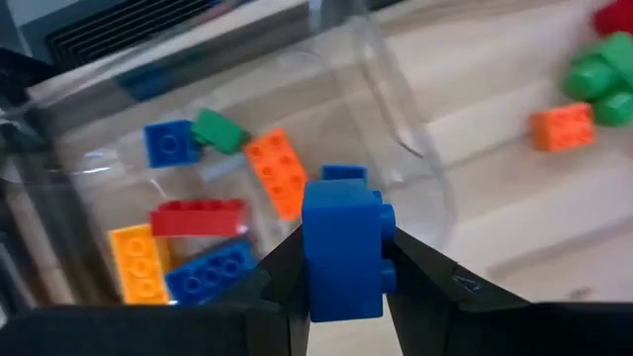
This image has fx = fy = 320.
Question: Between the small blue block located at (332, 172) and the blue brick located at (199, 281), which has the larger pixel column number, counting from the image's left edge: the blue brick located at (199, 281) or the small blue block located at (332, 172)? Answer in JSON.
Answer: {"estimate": "the small blue block"}

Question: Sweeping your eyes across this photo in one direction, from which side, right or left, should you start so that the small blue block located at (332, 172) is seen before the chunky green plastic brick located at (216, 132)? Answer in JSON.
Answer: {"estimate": "right"}

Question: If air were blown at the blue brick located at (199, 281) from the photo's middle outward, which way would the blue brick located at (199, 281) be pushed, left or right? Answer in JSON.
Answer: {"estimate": "left"}

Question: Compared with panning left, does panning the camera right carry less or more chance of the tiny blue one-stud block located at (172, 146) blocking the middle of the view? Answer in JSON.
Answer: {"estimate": "less"}

